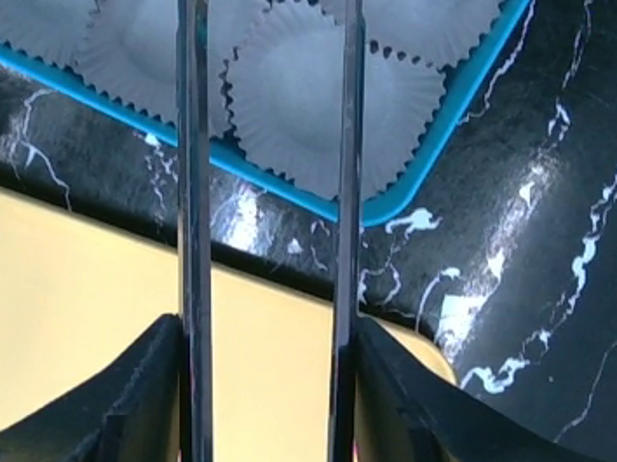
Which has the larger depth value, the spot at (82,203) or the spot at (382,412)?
The spot at (82,203).
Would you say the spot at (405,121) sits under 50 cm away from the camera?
Yes.
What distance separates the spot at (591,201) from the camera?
30.1 cm.
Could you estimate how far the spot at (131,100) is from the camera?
24.4 cm.
